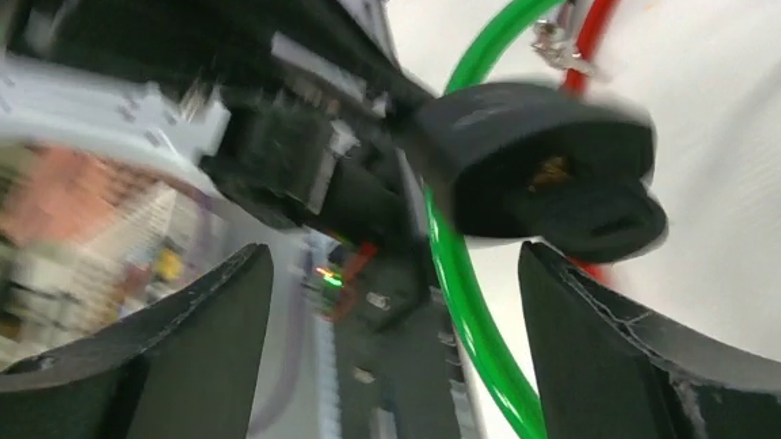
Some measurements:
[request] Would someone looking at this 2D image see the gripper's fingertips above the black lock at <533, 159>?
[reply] No.
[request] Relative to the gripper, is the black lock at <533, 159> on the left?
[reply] No.
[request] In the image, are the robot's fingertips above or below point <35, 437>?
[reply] Above.
